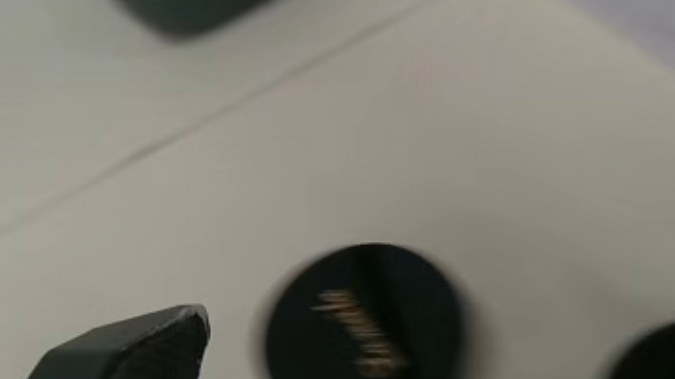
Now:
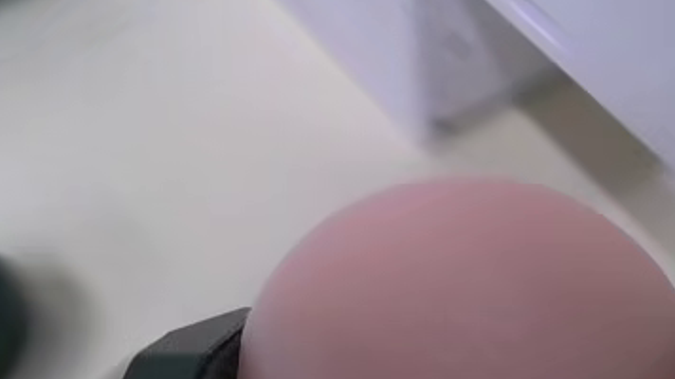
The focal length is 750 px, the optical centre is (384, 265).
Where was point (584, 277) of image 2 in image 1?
out of view
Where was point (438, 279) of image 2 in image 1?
out of view
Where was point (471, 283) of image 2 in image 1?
out of view
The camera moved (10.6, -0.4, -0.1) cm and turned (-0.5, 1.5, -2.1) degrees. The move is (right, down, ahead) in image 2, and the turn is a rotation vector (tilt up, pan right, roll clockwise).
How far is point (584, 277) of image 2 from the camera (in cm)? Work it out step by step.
Match in image 1: out of view, so can't triangulate
Depth ≈ 8.9 cm
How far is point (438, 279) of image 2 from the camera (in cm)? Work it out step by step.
Match in image 1: out of view, so can't triangulate
Depth ≈ 8.8 cm
